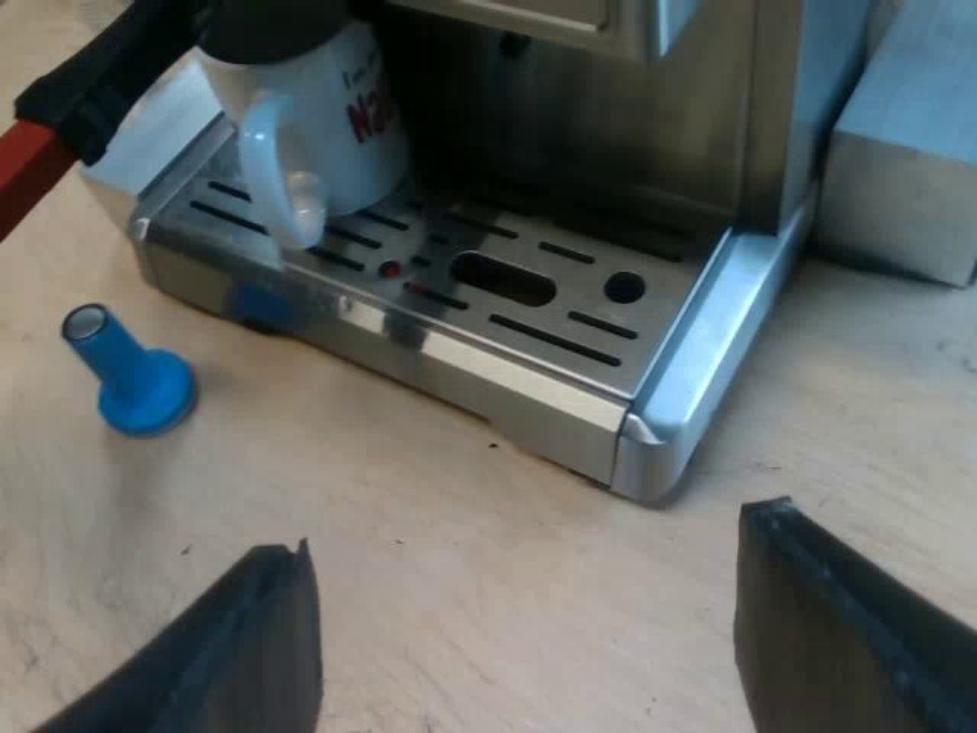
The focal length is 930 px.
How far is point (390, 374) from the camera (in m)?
0.460
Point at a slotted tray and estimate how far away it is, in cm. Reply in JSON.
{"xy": [504, 329], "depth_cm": 42.1}
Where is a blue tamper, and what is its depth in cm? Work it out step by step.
Pixel: (130, 374)
Endpoints: (63, 337), (184, 417)
Size in the image = √((184 - 63)² + (417 - 337)²) = 145 px
Actual size ≈ 7.2 cm
Depth = focal length · actual size / size in the image = 930 · 7.2 / 145 = 46.2 cm
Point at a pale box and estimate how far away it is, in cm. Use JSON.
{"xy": [916, 168], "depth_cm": 41.5}
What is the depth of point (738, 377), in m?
0.455
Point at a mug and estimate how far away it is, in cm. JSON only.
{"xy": [313, 122], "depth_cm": 42.7}
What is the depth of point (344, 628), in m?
0.415
